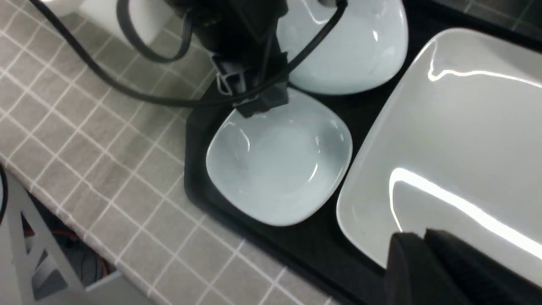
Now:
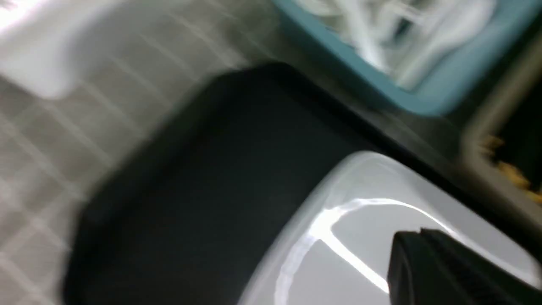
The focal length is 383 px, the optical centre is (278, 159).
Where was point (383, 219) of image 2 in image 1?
[468, 95]
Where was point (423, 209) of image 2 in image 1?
[514, 77]
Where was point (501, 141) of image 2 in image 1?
out of view
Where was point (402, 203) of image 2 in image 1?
[488, 73]
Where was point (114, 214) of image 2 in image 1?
[206, 123]
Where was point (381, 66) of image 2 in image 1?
out of view
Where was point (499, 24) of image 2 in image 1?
out of view
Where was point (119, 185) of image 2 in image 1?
[207, 98]
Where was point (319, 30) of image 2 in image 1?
out of view
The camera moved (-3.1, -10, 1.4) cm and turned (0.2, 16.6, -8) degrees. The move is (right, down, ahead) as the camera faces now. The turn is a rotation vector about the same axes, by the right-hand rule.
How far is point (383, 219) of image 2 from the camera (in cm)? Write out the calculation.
In image 1: (468, 95)
Lens distortion: small
Corrected for the turn = (468, 95) rotated by (-0.2, -16.6, 8) degrees = (350, 120)
Parallax in y = 120 - 219 = -99 px
Pixels from centre = 120 - 159 = -39 px
Depth = (focal length × move down - pixels from centre × move ahead) / parallax = (383 × (-10) - (-39) × 1.4) / (-99) = (-3830 - (-54.6)) / (-99) = -3775.4 / (-99) = 38.1 cm
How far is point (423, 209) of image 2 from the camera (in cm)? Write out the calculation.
In image 1: (514, 77)
Lens distortion: small
Corrected for the turn = (514, 77) rotated by (-0.2, -16.6, 8) degrees = (389, 111)
Parallax in y = 111 - 209 = -98 px
Pixels from centre = 111 - 159 = -48 px
Depth = (focal length × move down - pixels from centre × move ahead) / parallax = (383 × (-10) - (-48) × 1.4) / (-98) = (-3830 - (-67.2)) / (-98) = -3762.8 / (-98) = 38.4 cm
